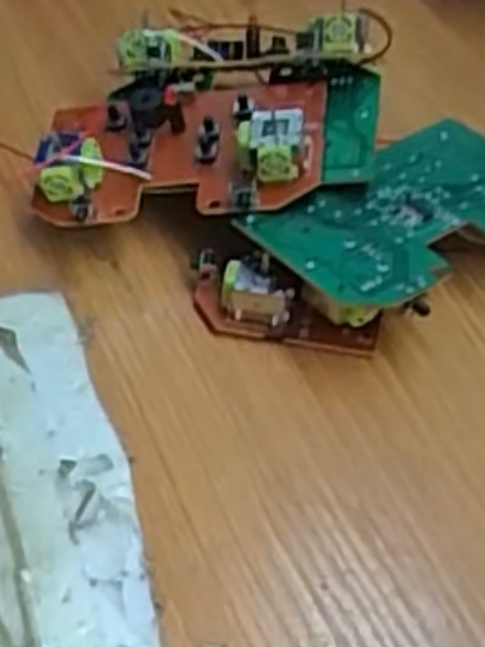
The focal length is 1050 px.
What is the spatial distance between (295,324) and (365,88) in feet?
0.28

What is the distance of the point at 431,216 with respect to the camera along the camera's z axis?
32.1 centimetres

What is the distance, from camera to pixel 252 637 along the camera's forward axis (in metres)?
0.24

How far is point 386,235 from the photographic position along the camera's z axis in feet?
1.03

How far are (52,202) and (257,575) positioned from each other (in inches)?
5.53

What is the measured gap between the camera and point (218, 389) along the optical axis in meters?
0.30

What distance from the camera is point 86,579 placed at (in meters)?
0.25

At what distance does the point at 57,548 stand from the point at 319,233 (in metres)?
0.12

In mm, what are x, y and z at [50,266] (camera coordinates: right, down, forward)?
(-61, -18, 335)

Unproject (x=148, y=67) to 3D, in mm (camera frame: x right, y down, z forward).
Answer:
(-32, -85, 360)

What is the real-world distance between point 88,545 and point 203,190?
0.12 metres

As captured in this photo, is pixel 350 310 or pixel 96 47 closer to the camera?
pixel 350 310

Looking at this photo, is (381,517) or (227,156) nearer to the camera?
(381,517)

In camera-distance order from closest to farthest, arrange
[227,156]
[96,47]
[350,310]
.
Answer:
[350,310], [227,156], [96,47]

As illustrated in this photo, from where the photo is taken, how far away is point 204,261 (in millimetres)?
323

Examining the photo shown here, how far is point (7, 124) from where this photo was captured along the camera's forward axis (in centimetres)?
39.1

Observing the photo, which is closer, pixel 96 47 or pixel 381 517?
pixel 381 517

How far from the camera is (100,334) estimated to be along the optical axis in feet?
1.03

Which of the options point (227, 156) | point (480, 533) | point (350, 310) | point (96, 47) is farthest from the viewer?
point (96, 47)

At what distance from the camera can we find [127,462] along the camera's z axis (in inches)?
10.96

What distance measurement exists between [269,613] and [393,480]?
5.1 centimetres

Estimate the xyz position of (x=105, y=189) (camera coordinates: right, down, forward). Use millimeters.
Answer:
(-43, -42, 333)

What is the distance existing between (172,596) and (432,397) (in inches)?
3.77
